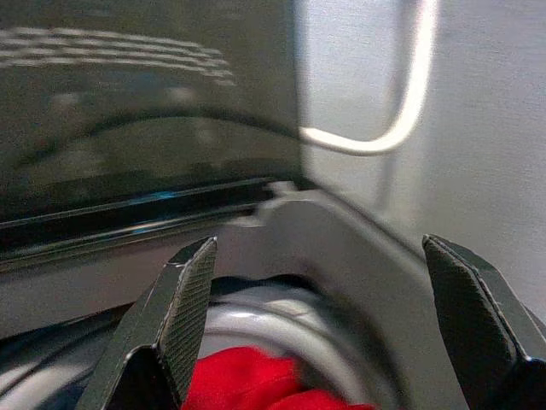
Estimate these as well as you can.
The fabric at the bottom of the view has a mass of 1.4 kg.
how far pixel (x=315, y=221) from pixel (x=297, y=179)
Answer in millimetres. Tell me briefly.
Looks like 56 mm.
Say the depth of the red garment at (x=255, y=384). Answer in millimetres. Tell me briefly.
About 319 mm from the camera.
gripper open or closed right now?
The gripper is open, with a wide gap between its fingers.
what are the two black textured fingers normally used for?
They're used for gripping and holding objects.
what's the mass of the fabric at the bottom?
1.4 kg
Distance from camera: which is greater, pixel (x=168, y=332) or pixel (x=315, y=221)? Tell me briefly.
Pixel (x=315, y=221) sits farther back.
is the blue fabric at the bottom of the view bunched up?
The fabric there is red, not blue, and it does look bunched up.
Distance from the red garment at (x=255, y=384) to pixel (x=264, y=165) (millimetres)? Tell me briefly.
212 mm or so.
